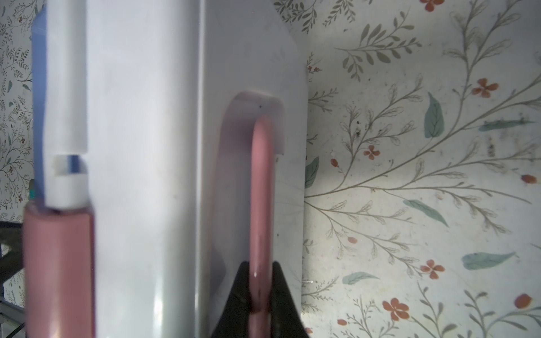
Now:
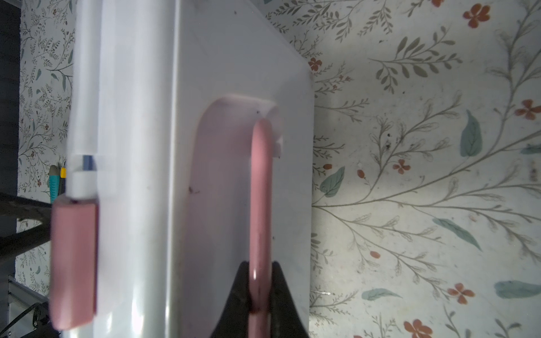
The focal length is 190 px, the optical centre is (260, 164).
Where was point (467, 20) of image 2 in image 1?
[424, 4]
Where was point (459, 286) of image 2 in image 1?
[431, 263]
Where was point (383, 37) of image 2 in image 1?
[346, 25]
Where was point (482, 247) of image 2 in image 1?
[449, 223]
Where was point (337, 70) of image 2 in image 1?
[305, 62]
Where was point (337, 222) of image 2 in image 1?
[315, 212]
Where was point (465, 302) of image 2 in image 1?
[436, 277]
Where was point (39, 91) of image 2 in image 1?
[11, 104]
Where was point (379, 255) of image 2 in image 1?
[356, 240]
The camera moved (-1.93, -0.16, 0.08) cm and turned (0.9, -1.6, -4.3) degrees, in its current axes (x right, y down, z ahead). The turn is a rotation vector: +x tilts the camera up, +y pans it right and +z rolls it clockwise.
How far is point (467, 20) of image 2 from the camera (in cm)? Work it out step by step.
Same point in image 1: (424, 4)
Lens distortion: small, but non-square pixels can throw off triangulation
Depth by eye ≈ 15.4 cm
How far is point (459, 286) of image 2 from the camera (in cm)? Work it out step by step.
Same point in image 1: (431, 263)
Lens distortion: small, but non-square pixels can throw off triangulation
Depth by eye ≈ 15.2 cm
